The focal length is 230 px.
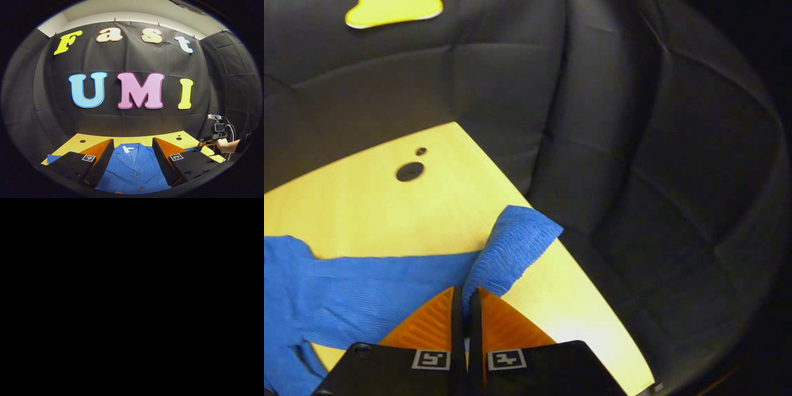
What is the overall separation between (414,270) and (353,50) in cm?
40.8

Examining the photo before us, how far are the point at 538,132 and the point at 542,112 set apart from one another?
7.7 cm

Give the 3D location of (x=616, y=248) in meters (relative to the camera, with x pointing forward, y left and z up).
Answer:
(0.660, -0.298, -0.175)

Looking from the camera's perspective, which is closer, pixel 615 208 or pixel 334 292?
pixel 334 292

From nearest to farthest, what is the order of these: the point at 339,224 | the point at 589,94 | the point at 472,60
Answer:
1. the point at 339,224
2. the point at 472,60
3. the point at 589,94

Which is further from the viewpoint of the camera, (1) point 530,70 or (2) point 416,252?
(1) point 530,70

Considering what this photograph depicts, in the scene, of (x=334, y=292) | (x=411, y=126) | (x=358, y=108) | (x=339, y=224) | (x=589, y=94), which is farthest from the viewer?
(x=589, y=94)

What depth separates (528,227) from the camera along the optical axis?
174 millimetres

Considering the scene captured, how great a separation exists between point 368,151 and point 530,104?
0.43 m

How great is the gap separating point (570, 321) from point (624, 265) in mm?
539

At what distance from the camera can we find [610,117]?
488 mm

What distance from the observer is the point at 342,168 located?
13.06 inches

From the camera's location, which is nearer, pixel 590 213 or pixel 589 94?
pixel 589 94

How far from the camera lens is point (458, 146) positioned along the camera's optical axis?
40.4cm

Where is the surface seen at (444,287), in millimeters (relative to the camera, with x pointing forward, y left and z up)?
(202, 82, -107)

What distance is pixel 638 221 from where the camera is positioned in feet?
1.86

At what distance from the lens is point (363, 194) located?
0.944ft

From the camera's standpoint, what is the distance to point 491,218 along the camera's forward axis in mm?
283

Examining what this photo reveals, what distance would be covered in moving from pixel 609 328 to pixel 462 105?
1.707 ft

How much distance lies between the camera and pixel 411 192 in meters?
0.30

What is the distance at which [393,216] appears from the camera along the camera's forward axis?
0.869 ft

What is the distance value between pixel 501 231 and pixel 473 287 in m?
0.05

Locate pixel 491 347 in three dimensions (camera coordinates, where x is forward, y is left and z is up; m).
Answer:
(0.074, 0.009, -0.073)
